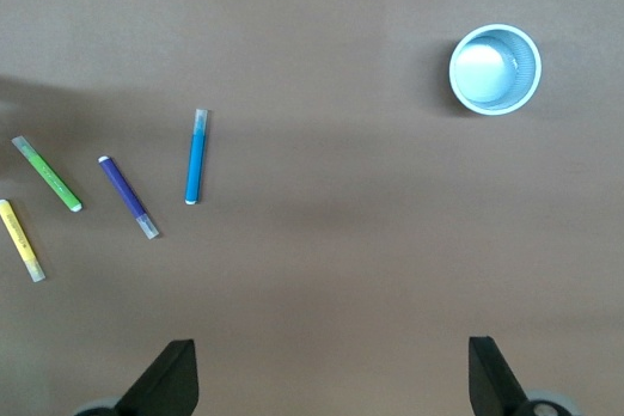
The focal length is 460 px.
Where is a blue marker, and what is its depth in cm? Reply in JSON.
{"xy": [117, 181], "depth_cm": 64.1}
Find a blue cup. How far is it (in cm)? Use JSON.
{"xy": [495, 68], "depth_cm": 54.6}
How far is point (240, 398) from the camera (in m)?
0.701
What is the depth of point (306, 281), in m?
0.646
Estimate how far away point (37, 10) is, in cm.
61.8
